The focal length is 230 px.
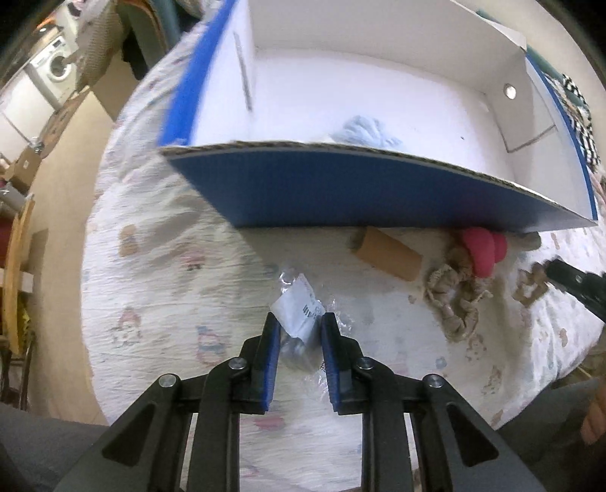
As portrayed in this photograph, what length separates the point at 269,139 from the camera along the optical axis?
0.176 meters

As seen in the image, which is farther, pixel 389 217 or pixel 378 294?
pixel 378 294

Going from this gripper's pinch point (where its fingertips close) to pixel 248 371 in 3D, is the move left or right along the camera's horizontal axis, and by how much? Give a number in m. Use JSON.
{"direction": "left", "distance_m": 0.019}

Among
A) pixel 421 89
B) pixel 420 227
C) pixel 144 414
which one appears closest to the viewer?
pixel 144 414

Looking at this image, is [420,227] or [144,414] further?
[420,227]

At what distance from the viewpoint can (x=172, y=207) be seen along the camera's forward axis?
0.540 ft

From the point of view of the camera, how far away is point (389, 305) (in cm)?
15.8

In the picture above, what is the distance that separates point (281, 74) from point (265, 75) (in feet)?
0.055

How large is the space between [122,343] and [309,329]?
0.145 metres

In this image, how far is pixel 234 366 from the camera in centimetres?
7.7

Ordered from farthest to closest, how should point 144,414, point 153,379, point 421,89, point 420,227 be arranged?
point 421,89
point 420,227
point 153,379
point 144,414

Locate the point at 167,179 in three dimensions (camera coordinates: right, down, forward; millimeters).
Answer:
(-115, -68, 172)

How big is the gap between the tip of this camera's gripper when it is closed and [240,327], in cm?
4.6

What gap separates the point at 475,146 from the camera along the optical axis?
0.189 metres

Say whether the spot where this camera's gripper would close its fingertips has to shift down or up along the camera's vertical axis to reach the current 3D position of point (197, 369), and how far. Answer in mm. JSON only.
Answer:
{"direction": "down", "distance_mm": 43}

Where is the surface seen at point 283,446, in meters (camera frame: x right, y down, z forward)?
(-0.011, 0.129, 0.121)

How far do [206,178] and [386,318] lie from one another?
0.144 m

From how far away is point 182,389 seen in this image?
66 mm

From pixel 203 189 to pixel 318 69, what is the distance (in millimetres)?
207

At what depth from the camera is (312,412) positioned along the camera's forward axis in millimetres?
131

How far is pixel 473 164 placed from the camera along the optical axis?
18.7cm

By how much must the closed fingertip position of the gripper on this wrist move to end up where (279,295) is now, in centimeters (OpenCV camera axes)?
(-1.4, -0.9, 2.6)

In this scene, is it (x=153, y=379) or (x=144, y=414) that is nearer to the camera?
(x=144, y=414)

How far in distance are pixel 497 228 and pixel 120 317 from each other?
0.320m

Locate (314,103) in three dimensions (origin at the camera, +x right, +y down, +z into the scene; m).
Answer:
(0.013, -0.142, 0.181)

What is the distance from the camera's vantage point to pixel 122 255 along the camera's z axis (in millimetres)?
150
